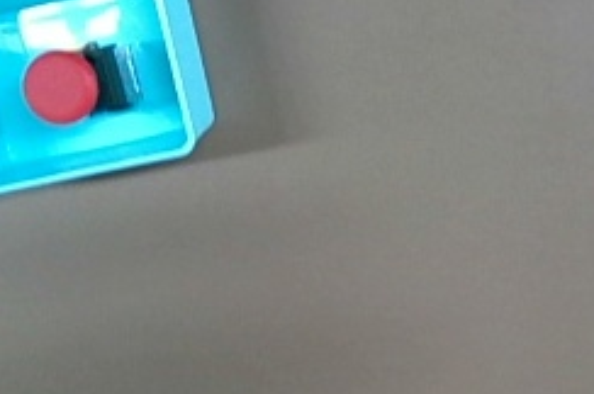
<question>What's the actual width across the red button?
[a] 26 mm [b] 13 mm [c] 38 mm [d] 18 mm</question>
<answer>c</answer>
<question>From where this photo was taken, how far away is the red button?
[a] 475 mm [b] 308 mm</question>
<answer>a</answer>
